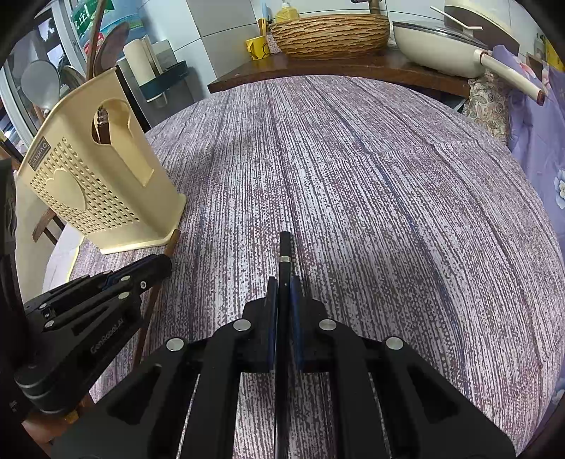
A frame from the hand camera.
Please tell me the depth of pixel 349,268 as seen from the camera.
13.0 cm
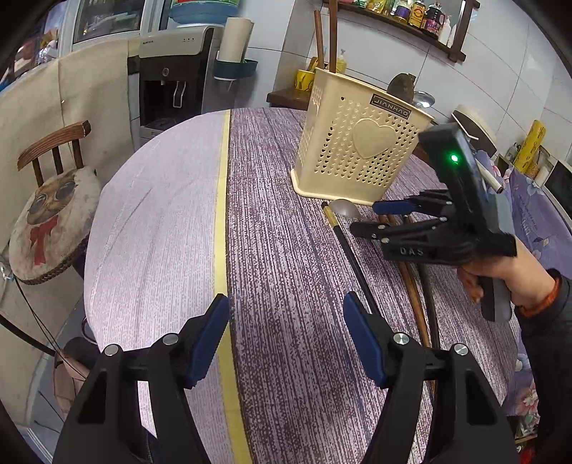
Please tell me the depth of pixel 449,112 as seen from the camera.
78.6 cm
